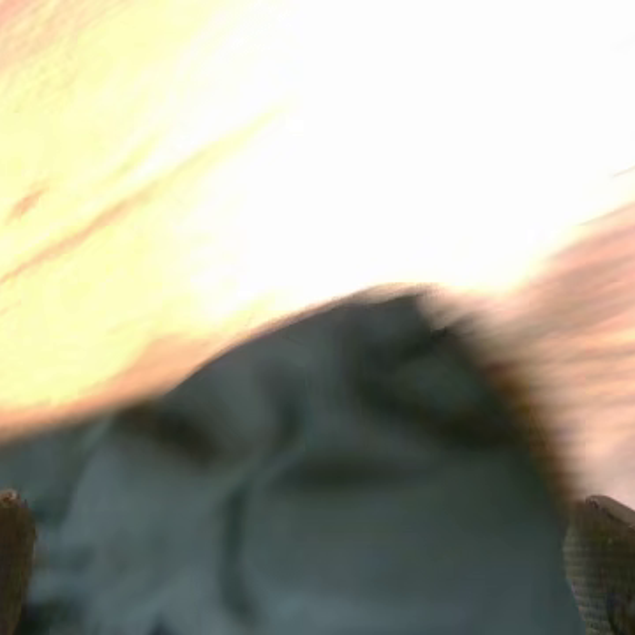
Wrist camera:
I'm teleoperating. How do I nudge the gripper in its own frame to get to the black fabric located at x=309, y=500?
0.2 inches right; 4.0 inches down; 4.6 inches forward
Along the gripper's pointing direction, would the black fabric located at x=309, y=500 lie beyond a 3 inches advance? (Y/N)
Y
